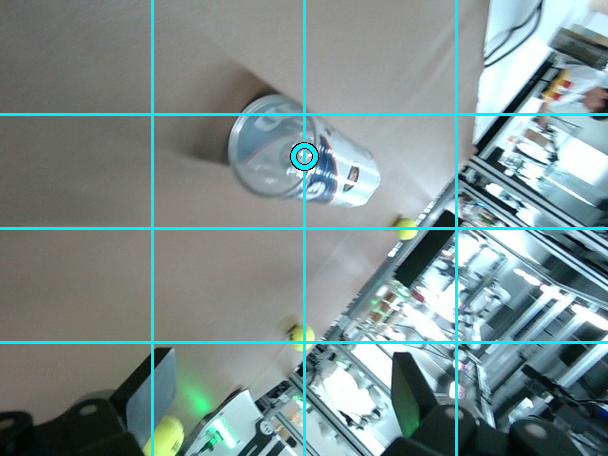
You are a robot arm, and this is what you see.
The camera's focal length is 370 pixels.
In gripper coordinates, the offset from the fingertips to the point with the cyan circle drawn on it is 1 cm to the right, 11 cm up and 14 cm forward.
